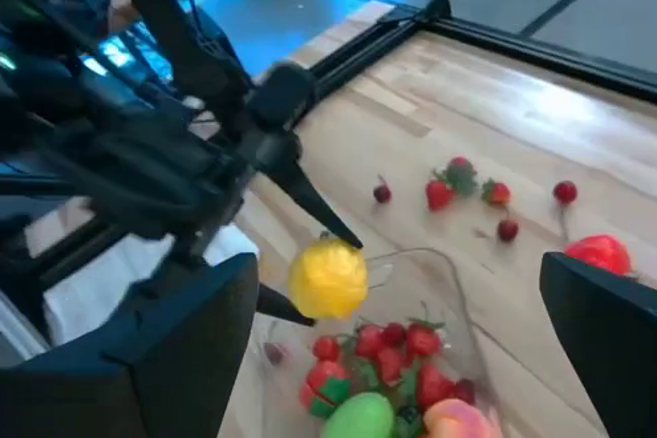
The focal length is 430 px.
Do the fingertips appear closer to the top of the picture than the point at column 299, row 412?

yes

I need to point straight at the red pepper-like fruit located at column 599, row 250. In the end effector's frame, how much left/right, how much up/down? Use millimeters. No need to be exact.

right by 188 and down by 121

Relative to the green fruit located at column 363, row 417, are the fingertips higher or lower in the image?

higher

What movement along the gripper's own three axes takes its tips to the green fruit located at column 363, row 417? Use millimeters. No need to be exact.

left by 17, down by 224 and forward by 158

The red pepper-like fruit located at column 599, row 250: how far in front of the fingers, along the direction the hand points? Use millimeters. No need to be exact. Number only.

240

